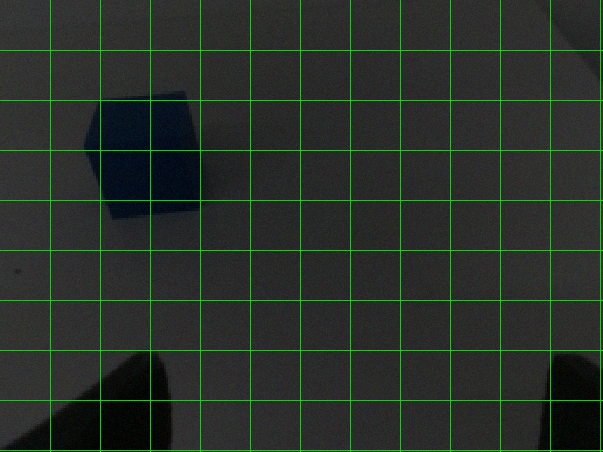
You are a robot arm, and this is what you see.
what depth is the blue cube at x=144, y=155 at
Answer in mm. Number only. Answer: 344
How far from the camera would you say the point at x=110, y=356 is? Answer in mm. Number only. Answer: 293
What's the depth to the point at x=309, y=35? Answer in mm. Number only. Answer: 554
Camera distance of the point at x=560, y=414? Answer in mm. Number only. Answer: 108
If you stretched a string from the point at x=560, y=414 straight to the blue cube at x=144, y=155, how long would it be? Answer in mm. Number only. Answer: 280
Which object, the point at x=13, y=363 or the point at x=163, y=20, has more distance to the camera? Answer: point at x=163, y=20
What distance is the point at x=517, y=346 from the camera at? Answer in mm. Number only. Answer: 276
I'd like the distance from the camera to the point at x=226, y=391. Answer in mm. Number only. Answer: 272
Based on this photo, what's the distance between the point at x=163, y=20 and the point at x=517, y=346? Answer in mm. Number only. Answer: 471
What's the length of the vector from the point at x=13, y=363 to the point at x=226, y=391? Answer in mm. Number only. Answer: 104
